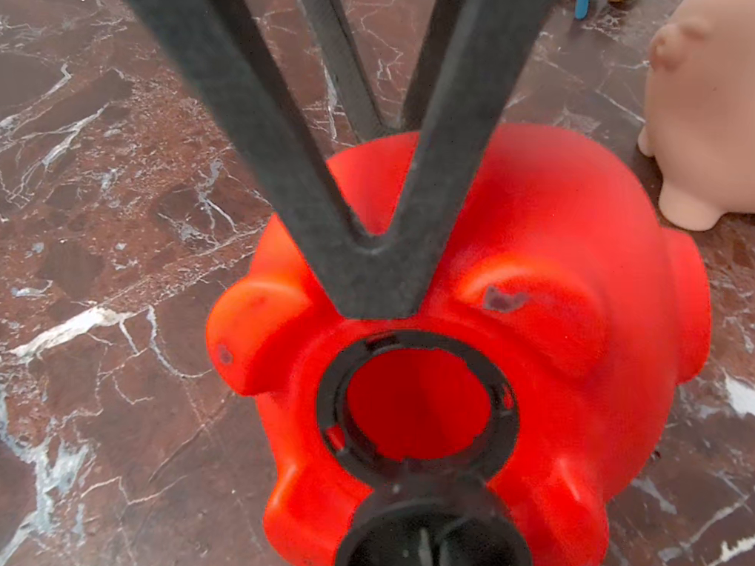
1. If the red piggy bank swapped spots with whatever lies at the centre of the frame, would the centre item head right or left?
Right
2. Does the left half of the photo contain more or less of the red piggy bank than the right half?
Less
